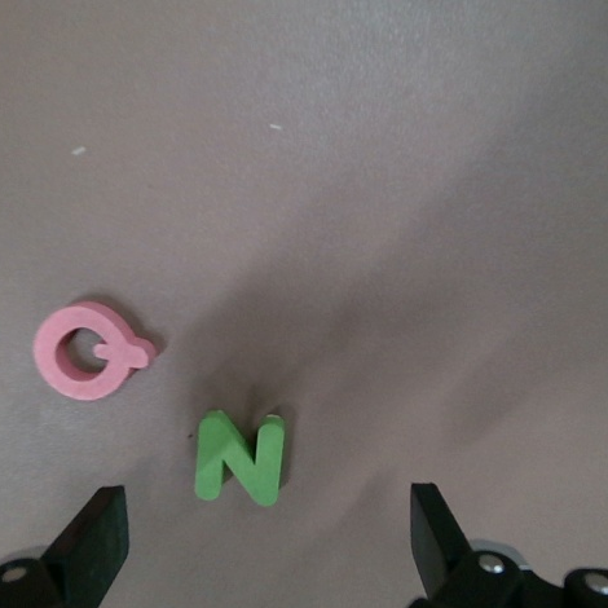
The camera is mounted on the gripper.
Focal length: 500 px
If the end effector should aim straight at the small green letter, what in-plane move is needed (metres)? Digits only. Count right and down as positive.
[-0.016, -0.012]
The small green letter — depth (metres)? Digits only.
0.173
